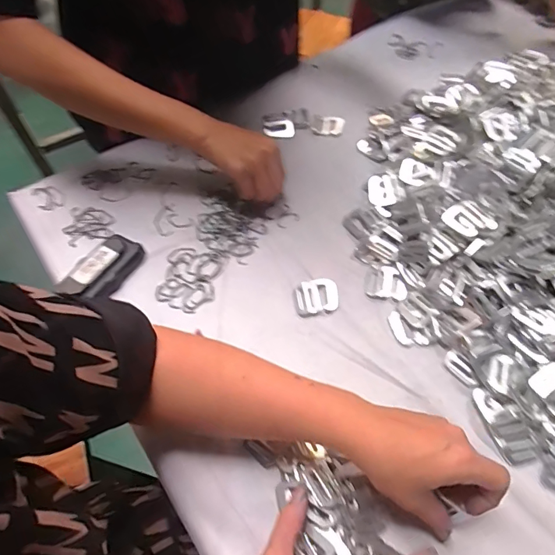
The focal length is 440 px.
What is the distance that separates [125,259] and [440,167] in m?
0.407

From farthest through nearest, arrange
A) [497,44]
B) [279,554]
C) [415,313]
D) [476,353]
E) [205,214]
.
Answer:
1. [497,44]
2. [205,214]
3. [415,313]
4. [476,353]
5. [279,554]

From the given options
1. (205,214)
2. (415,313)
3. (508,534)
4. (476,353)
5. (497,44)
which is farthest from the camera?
(497,44)

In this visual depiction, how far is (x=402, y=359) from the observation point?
45.0 cm

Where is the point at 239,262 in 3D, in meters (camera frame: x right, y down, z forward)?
(-0.044, -0.017, 0.518)

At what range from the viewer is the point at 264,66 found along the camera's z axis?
2.241 ft

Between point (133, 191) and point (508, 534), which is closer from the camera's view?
point (508, 534)

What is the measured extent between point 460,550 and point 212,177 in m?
0.486

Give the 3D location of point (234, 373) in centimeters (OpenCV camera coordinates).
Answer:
(-3.3, 7.4, 34.4)

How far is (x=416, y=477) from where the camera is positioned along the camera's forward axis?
0.314m

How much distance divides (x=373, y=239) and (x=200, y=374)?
11.06 inches

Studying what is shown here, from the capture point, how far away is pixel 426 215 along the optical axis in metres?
0.516

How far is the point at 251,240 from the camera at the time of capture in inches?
21.01

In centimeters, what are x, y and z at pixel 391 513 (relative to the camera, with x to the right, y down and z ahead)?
(9.5, 19.7, 36.9)

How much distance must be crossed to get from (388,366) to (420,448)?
5.18 inches

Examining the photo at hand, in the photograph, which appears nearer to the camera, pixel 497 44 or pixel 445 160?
pixel 445 160

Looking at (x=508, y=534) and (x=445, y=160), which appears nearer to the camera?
(x=508, y=534)

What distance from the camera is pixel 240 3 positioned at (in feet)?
1.829

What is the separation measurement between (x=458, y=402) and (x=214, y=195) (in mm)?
372

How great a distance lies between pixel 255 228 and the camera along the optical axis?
54.3cm

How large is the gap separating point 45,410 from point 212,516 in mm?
199

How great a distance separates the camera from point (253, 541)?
359 mm

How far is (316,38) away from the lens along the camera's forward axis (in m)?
1.226
